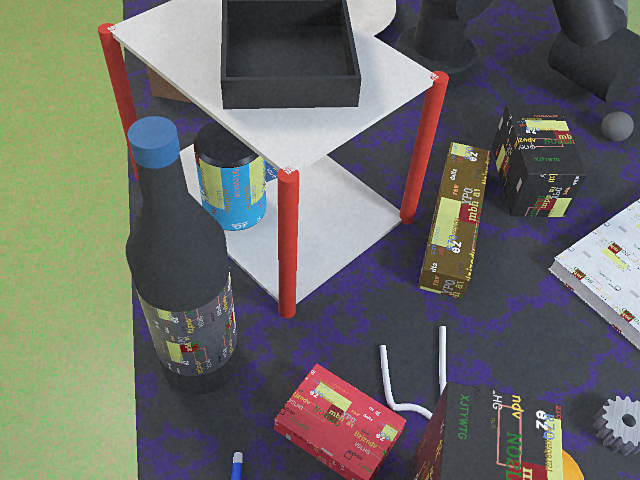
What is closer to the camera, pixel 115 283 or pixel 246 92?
pixel 246 92

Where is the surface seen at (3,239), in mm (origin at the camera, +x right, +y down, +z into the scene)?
(-811, -1, 1638)

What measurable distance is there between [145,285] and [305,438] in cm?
20.3

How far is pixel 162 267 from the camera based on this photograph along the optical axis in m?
0.459

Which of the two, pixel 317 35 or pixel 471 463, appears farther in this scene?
pixel 317 35

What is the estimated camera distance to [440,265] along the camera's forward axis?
26.60 inches

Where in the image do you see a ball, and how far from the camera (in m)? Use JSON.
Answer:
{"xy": [617, 126], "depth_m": 0.835}

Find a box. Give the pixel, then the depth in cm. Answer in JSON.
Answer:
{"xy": [455, 222], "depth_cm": 71.4}

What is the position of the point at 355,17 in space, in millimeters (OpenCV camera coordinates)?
(56, -352, 1011)

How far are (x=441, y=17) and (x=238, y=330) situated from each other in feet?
1.629

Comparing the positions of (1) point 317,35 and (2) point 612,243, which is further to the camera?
(2) point 612,243

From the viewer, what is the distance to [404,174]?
80.8 centimetres

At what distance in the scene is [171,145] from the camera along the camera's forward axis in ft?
1.305

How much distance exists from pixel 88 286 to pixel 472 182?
1.114m

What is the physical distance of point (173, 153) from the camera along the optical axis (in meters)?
0.404

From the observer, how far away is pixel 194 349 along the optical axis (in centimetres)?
54.4

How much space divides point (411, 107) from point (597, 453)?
1.640 feet

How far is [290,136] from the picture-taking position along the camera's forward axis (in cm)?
54.0

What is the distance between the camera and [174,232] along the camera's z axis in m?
0.447
